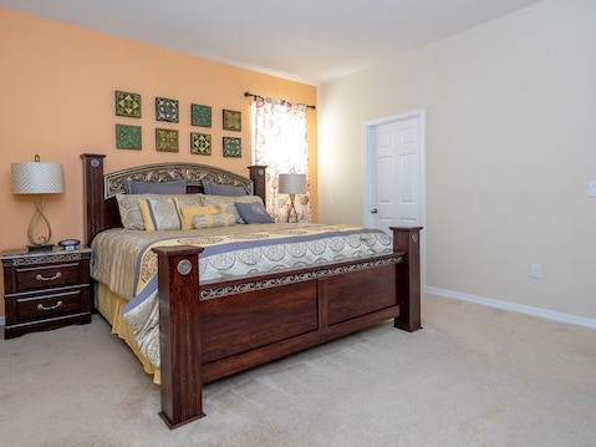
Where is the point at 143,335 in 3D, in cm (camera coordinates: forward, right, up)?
(204, -82, -59)

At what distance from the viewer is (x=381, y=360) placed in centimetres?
253

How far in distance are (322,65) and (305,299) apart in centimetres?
339

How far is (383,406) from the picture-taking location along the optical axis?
6.50ft

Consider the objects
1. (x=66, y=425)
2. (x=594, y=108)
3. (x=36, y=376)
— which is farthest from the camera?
(x=594, y=108)

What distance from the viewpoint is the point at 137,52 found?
12.8 feet

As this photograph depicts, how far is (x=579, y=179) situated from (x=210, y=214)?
313 cm

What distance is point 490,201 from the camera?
383 cm

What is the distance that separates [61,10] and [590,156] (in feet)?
15.1

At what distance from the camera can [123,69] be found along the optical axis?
12.5 feet

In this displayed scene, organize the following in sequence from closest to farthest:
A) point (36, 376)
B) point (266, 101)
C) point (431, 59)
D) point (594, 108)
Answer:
point (36, 376)
point (594, 108)
point (431, 59)
point (266, 101)

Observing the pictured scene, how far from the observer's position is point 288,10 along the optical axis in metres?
3.33

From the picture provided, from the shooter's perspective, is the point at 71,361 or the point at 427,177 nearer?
the point at 71,361

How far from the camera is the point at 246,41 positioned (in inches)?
157

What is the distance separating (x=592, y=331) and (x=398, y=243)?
5.34 feet

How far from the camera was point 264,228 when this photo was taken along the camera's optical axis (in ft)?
10.8

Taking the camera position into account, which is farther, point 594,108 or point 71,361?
point 594,108

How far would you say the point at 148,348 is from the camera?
1.99m

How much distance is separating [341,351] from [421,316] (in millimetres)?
1058

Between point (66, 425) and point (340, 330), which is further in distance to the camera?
point (340, 330)

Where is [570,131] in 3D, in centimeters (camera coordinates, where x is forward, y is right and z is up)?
(329, 224, 77)

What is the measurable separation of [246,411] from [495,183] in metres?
3.13

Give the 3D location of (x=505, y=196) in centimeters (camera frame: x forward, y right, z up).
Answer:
(372, 194, 26)
